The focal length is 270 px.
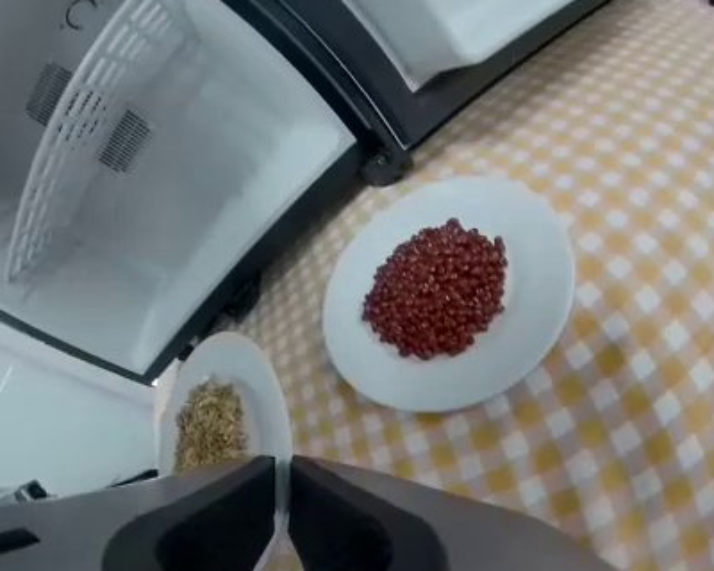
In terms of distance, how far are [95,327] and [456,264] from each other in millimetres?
408

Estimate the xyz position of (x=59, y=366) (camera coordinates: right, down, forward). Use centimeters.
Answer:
(-155.2, 38.5, 83.2)

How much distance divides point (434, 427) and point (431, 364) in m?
0.03

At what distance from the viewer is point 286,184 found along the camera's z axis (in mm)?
249

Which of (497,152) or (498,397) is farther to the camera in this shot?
(497,152)

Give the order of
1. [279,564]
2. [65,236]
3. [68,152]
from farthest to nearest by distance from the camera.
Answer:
[65,236], [68,152], [279,564]

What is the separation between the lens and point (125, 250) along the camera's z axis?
1.181ft

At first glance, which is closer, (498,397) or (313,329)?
(498,397)

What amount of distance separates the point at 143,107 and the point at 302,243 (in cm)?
31.1

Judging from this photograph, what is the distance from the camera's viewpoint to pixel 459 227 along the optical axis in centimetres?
17.0

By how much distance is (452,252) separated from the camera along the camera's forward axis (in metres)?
0.16

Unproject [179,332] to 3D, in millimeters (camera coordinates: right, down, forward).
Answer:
(-205, 51, 265)

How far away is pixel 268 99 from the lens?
0.30 m

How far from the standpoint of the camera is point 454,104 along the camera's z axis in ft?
0.62

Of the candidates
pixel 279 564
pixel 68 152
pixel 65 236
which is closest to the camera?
pixel 279 564

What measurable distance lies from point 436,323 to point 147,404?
5.809ft

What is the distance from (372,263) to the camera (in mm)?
204

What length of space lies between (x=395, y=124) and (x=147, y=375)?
0.40 m

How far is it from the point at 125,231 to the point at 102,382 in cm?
137.5

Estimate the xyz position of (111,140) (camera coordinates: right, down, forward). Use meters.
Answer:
(-0.337, -0.235, 0.274)

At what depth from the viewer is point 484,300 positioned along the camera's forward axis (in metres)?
0.14

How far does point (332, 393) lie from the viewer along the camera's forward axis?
16.9cm

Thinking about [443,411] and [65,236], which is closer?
[443,411]
